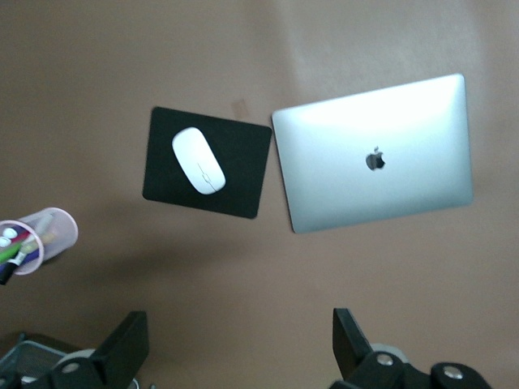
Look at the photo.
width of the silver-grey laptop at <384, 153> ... 21.0 centimeters.
